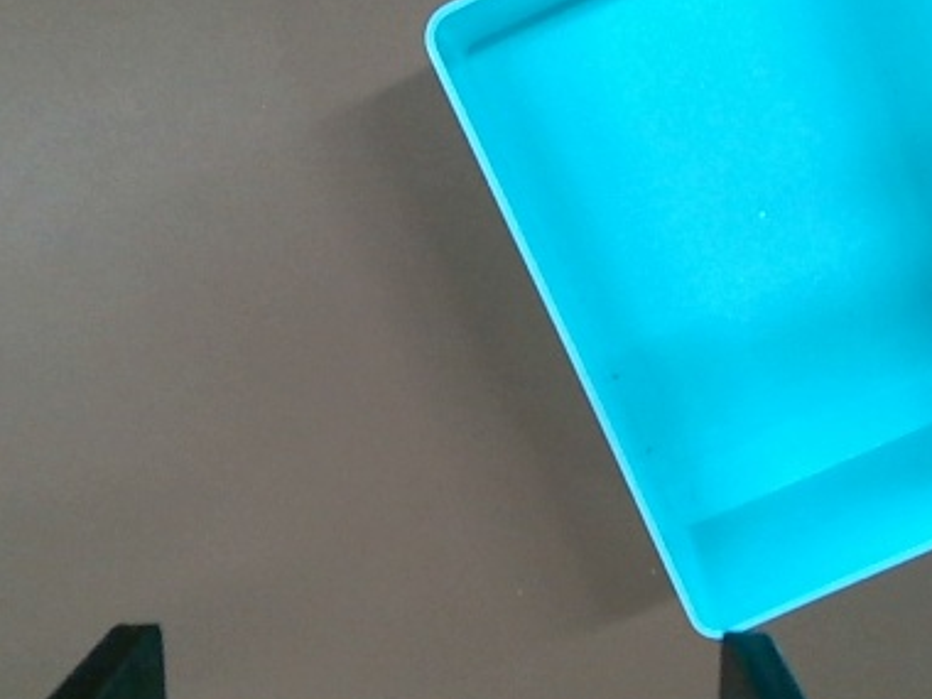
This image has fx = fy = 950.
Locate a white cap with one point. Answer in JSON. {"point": null}
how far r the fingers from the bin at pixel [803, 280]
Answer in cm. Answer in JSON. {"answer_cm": 39.9}
